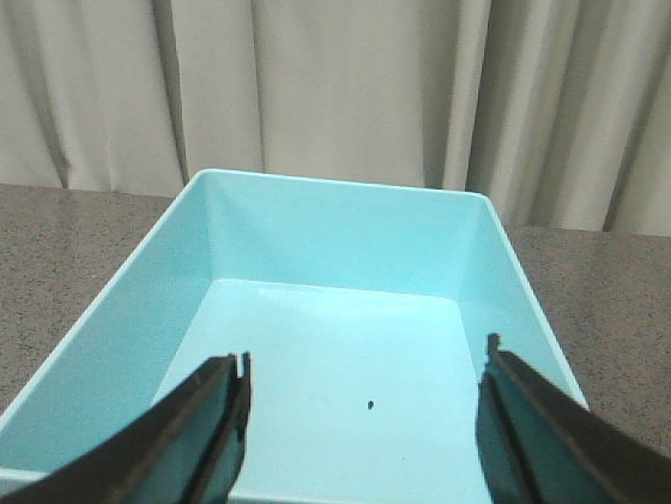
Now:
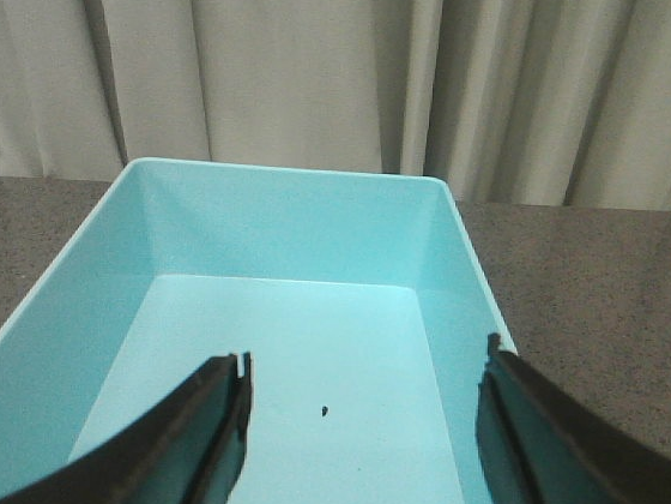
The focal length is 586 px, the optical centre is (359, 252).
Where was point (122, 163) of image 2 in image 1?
[184, 178]
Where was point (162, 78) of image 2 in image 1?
[224, 101]
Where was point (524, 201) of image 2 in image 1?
[563, 225]
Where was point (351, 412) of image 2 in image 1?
[396, 408]
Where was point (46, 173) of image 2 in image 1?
[113, 187]
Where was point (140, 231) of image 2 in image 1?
[203, 236]
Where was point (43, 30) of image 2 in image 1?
[120, 55]
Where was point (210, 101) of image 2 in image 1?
[266, 123]
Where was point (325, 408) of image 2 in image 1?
[371, 402]
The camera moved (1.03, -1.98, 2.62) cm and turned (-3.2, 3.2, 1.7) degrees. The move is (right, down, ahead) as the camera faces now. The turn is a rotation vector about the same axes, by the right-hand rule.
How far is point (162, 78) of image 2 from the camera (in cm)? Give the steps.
Match in image 1: (224, 101)
Lens distortion: small
Without the rotation = (224, 101) rotated by (3.2, -3.2, -1.7) degrees = (181, 68)
Shift in x = 181 − 162 = 19 px
Pixels from centre = 181 − 359 = -178 px
Depth = (focal length × move right − pixels from centre × move ahead) / shift = (586 × 1.03 − (-178) × 2.62) / 19 = (603.58 − (-466.36)) / 19 = 1069.94 / 19 = 56.3 cm
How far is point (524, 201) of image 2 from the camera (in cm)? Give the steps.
Match in image 1: (563, 225)
Lens distortion: small
Without the rotation = (563, 225) rotated by (3.2, -3.2, -1.7) degrees = (526, 187)
Shift in y = 187 − 201 = -14 px
Pixels from centre = 187 − 252 = -65 px
Depth = (focal length × move down − pixels from centre × move ahead) / shift = (586 × (-1.98) − (-65) × 2.62) / (-14) = (-1160.28 − (-170.3)) / (-14) = -989.98 / (-14) = 70.7 cm
